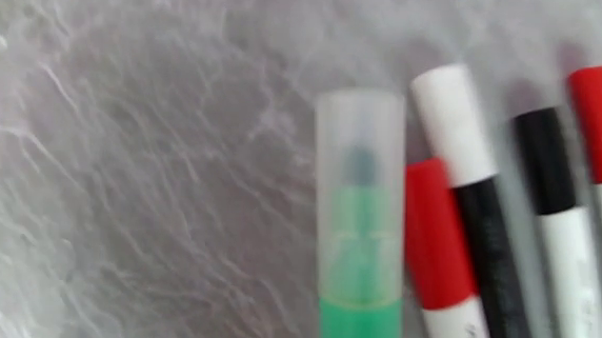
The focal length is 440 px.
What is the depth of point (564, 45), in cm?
13.5
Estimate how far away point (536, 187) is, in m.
0.12
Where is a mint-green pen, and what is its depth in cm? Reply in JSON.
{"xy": [360, 144], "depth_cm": 6.8}
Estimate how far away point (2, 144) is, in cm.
9.7
